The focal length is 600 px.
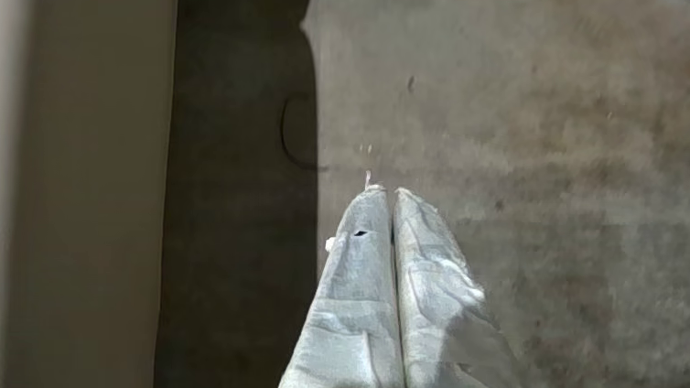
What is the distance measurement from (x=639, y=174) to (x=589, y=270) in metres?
0.124

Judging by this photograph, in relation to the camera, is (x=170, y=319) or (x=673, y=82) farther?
(x=673, y=82)

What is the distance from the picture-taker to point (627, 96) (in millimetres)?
688

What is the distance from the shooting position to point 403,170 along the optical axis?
2.171 feet

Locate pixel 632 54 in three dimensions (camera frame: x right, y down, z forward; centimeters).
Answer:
(33.2, -16.0, 69.9)

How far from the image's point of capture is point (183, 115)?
66.5 cm

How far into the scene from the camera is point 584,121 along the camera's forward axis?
680 mm

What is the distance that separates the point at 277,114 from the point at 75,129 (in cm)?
39.4

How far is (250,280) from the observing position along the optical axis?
63.1 centimetres

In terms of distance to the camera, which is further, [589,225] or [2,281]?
[589,225]

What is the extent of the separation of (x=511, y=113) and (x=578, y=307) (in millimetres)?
228

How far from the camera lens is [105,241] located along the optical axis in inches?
13.09

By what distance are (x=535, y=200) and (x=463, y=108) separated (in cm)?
13.1

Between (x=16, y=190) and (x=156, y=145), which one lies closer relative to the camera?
(x=16, y=190)

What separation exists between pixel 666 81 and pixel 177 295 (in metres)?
0.601

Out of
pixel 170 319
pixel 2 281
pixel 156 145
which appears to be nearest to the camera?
pixel 2 281

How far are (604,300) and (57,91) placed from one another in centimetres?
57.7

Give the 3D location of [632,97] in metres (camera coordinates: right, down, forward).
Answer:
(0.328, -0.109, 0.687)

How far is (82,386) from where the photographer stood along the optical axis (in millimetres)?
293

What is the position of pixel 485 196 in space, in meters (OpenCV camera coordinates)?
(0.155, 0.004, 0.658)

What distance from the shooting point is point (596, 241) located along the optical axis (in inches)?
25.60

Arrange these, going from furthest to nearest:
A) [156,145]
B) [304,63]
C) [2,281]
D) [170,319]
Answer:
[304,63] > [170,319] > [156,145] > [2,281]

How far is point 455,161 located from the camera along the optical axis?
665 mm
